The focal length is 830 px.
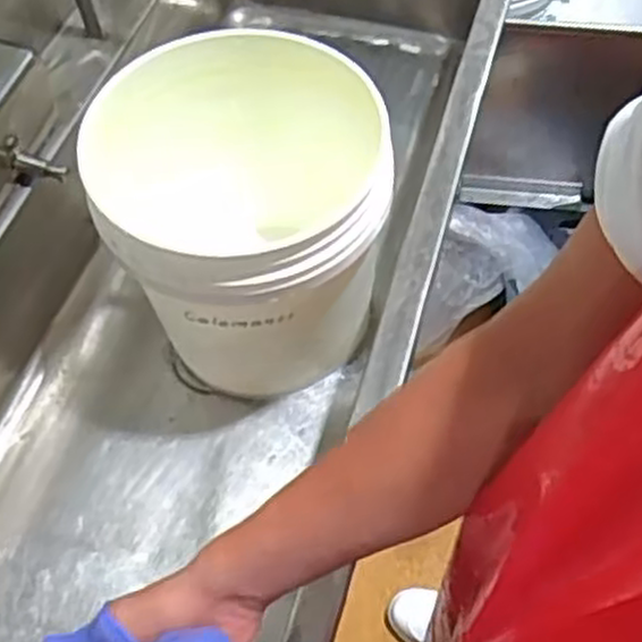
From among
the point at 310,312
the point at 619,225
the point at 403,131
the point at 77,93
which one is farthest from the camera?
the point at 403,131

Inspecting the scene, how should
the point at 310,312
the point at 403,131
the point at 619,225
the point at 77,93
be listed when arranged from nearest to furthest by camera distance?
the point at 619,225, the point at 310,312, the point at 77,93, the point at 403,131

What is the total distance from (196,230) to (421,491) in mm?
670

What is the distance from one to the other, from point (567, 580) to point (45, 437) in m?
0.785

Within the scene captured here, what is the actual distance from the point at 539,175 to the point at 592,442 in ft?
4.561

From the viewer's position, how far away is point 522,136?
167.0 cm

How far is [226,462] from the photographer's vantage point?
3.201 feet

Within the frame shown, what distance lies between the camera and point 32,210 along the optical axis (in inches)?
37.77

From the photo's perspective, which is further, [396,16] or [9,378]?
[396,16]

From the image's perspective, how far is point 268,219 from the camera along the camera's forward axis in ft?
3.629

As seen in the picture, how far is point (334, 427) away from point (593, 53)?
3.640 ft

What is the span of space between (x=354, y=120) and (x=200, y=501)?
1.602 ft

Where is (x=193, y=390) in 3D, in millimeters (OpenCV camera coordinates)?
(-154, 84, 1036)

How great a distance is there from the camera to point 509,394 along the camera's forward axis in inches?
17.89

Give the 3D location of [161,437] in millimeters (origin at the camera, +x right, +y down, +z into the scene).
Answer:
(-184, 135, 999)

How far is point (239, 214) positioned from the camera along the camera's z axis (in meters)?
1.089

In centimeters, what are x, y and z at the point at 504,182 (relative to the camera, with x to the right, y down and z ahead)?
(37.5, -28.5, 165.8)

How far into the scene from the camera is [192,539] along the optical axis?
91.9cm

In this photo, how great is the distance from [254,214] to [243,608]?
60.9 centimetres

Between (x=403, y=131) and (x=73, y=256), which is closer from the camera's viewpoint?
(x=73, y=256)

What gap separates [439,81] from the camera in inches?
50.66

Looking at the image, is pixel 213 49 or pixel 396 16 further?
pixel 396 16

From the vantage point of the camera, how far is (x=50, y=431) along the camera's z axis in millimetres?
1019
